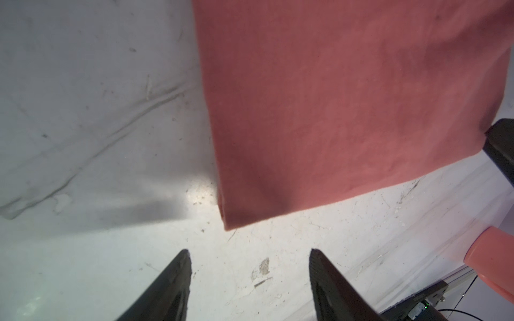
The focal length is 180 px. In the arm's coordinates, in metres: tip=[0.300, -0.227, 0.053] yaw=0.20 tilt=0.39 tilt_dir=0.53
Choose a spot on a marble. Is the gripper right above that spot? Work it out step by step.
Marble: at (108, 167)
Where the gripper would land: (239, 225)
Gap right in the image ≈ -0.063 m
Gap up in the image ≈ 0.046 m
Image right, in the arm's axes = (cos(yaw), sin(yaw)) = (cos(0.20), sin(0.20)) = (0.980, 0.199)
Image up, in the arm's axes = (-sin(yaw), cos(yaw)) = (-0.199, 0.980)
Move = gap right * image right + gap up * image up = -0.063 * (0.980, 0.199) + 0.046 * (-0.199, 0.980) = (-0.071, 0.033) m
New position = tip + move = (0.300, -0.227) + (-0.071, 0.033) = (0.229, -0.194) m
Distance to move = sqrt((-0.071)^2 + 0.033^2) = 0.078 m
Lined up (within 0.02 m)? 0.078 >= 0.02, so no
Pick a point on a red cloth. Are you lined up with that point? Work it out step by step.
Red cloth: at (354, 92)
Where the gripper would land: (239, 225)
Gap right in the image ≈ 0.063 m
Gap up in the image ≈ 0.078 m
Image right, in the arm's axes = (cos(yaw), sin(yaw)) = (cos(0.20), sin(0.20)) = (0.980, 0.199)
Image up, in the arm's axes = (-sin(yaw), cos(yaw)) = (-0.199, 0.980)
Move = gap right * image right + gap up * image up = 0.063 * (0.980, 0.199) + 0.078 * (-0.199, 0.980) = (0.046, 0.089) m
New position = tip + move = (0.300, -0.227) + (0.046, 0.089) = (0.346, -0.138) m
Distance to move = sqrt(0.046^2 + 0.089^2) = 0.100 m
Lined up (within 0.02 m)? 0.100 >= 0.02, so no
